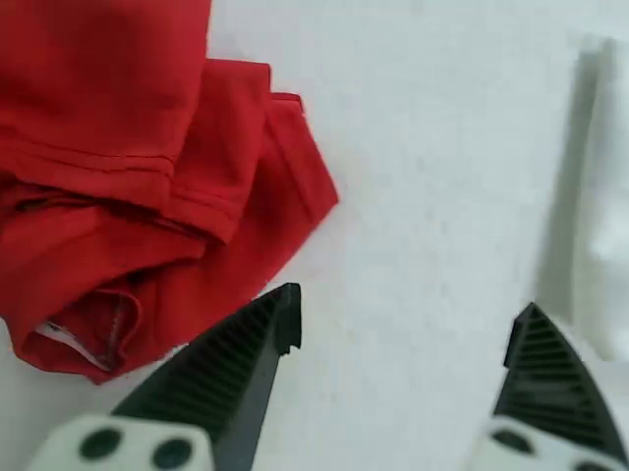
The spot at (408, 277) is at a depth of 20.8 centimetres.
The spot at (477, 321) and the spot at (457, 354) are 1.8 centimetres apart.
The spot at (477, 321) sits 20.6 centimetres from the camera.
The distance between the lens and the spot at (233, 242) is 20.1 centimetres.
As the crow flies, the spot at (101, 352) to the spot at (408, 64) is 19.3 centimetres.
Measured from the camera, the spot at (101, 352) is 19.4 centimetres away.
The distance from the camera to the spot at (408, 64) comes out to 21.4 centimetres.
